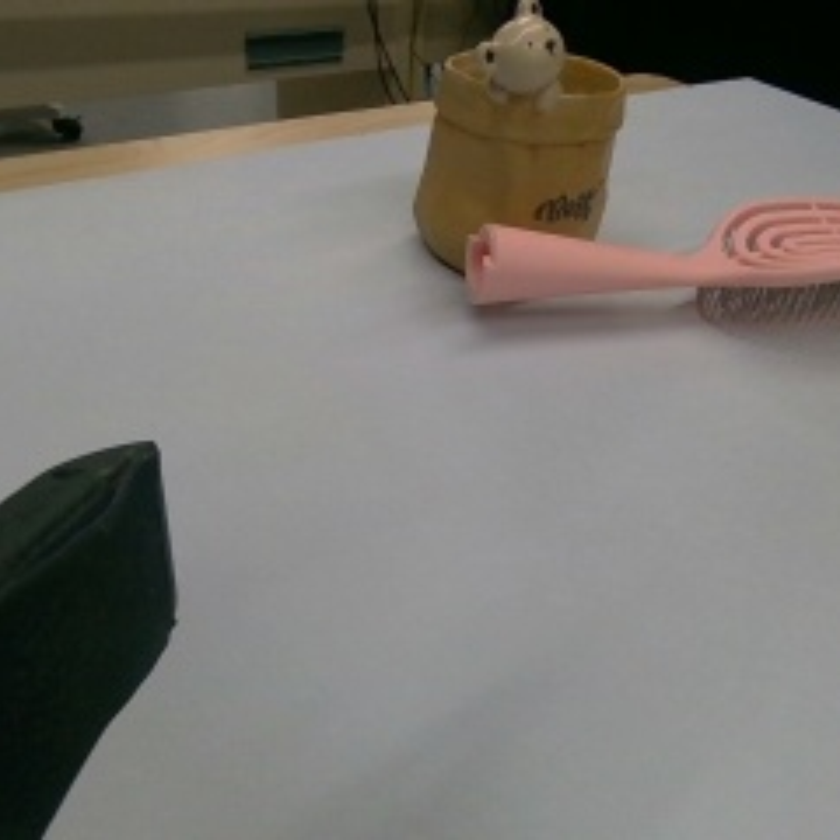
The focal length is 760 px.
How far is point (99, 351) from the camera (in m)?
0.26
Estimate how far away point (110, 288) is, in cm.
29.3
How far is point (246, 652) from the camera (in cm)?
17.7
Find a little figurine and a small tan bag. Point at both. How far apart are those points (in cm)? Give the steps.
Little figurine: pixel (523, 50), depth ≈ 26.4 cm
Small tan bag: pixel (519, 155), depth ≈ 29.3 cm
Difference across the image ≈ 2.7 cm
Depth difference = 29.3 - 26.4 = 2.9 cm
Distance = √(difference across the image² + depth difference²) = √(2.7² + 2.9²) = 4.0 cm
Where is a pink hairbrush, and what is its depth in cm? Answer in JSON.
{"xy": [747, 257], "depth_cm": 31.0}
